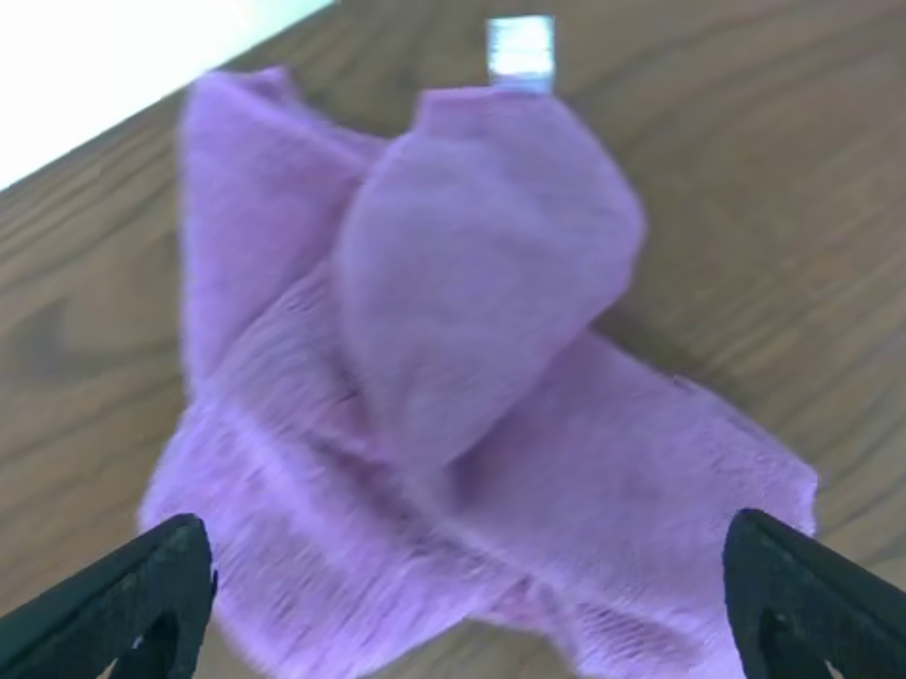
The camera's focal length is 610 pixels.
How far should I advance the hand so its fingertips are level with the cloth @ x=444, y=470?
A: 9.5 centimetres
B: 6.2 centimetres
B: 6.2 centimetres
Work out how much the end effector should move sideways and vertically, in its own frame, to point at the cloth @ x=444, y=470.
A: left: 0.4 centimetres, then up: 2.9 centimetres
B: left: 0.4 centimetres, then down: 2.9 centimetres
B: left: 0.4 centimetres, then down: 2.9 centimetres
